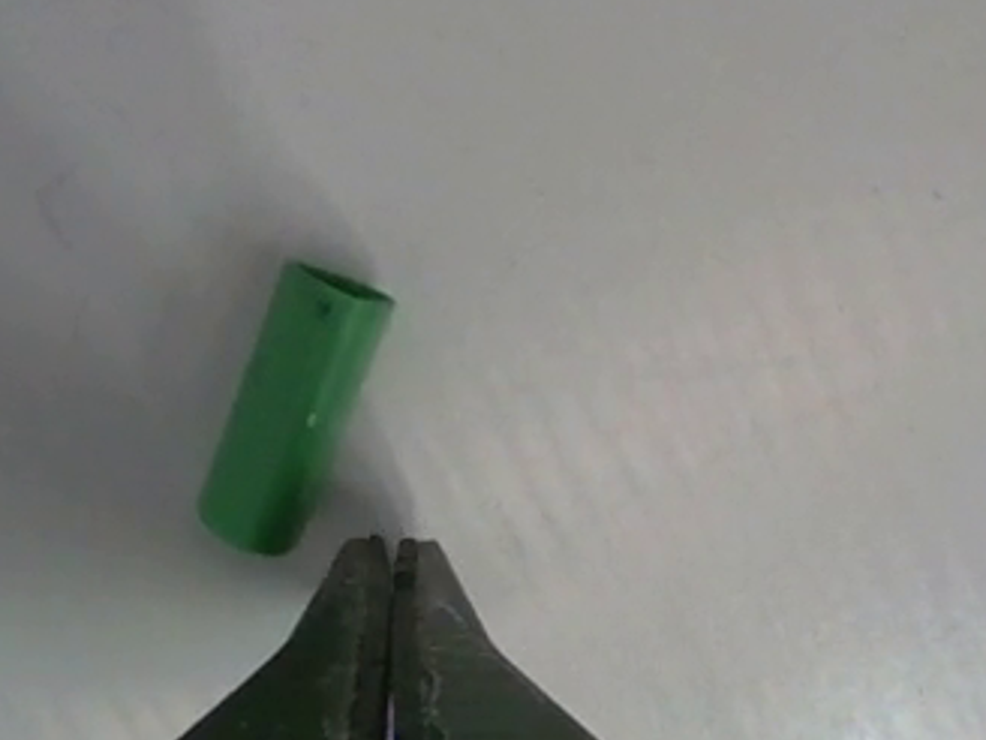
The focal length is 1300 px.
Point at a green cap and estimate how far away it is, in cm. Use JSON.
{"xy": [323, 311], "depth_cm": 13.6}
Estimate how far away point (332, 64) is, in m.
0.135
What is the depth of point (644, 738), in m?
0.166
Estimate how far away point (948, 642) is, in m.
0.171
